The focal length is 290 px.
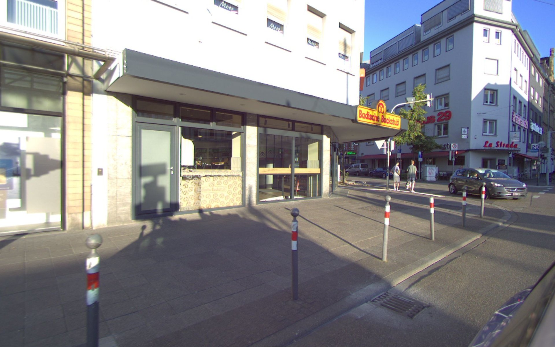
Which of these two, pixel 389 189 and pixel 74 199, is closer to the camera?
pixel 74 199

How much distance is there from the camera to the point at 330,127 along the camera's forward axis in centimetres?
1098

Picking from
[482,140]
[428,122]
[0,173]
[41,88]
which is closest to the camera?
[0,173]

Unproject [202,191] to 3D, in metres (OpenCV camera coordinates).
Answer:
(-1.92, 0.56, 7.75)

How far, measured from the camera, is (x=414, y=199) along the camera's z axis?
1181cm

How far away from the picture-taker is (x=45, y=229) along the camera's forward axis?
227 inches

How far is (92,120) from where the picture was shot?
597cm

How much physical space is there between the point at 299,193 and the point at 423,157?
2827 centimetres

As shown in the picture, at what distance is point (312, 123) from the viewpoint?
34.3ft

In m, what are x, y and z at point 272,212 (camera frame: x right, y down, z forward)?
(-0.04, 1.09, 7.62)

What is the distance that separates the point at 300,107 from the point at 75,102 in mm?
5003

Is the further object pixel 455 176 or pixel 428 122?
pixel 428 122

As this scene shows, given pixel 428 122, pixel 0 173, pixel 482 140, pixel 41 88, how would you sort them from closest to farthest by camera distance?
1. pixel 0 173
2. pixel 41 88
3. pixel 482 140
4. pixel 428 122

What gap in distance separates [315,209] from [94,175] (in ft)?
18.3

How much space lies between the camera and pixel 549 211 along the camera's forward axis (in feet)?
31.5

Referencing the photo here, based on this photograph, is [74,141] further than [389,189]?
No

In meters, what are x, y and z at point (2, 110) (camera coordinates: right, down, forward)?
(-5.02, -1.07, 5.31)

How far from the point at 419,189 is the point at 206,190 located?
15.3 m

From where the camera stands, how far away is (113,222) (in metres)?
6.16

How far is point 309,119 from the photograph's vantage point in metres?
9.78

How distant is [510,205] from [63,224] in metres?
14.5

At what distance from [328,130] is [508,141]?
94.5ft

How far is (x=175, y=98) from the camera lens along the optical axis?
688 centimetres
